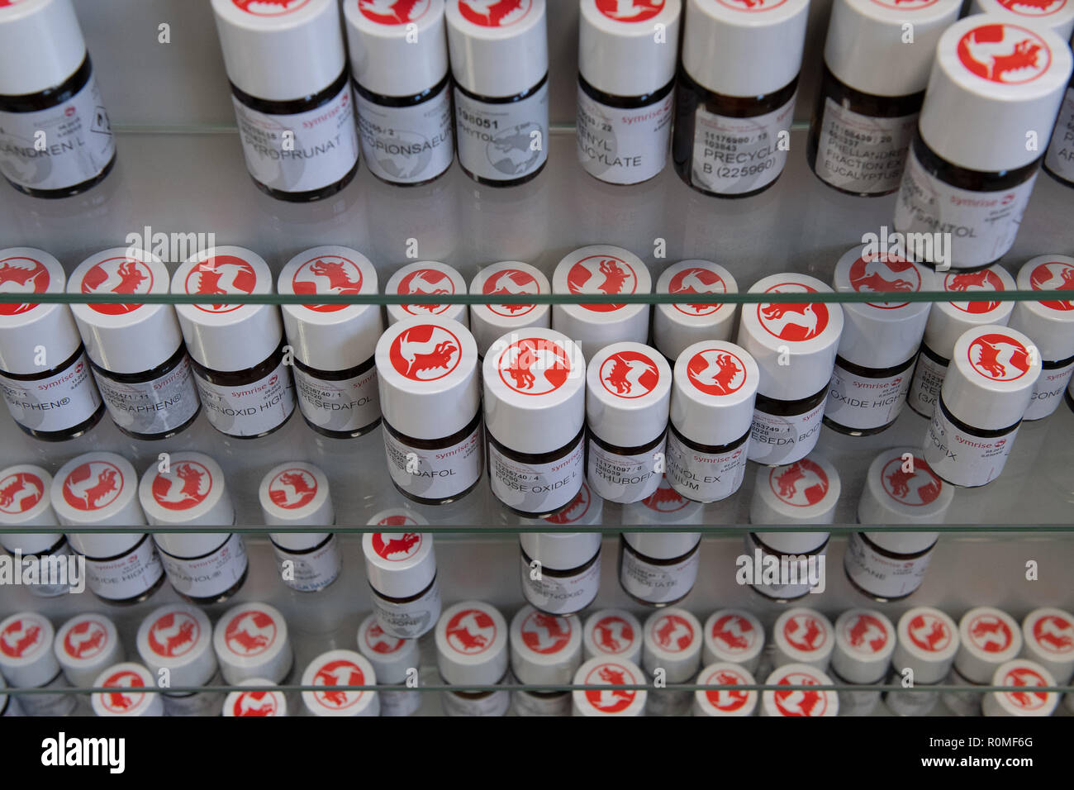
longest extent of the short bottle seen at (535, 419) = 62 millimeters
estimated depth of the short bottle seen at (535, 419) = 511 millimeters
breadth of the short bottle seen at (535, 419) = 33 millimeters
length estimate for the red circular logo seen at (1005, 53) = 26 millimeters
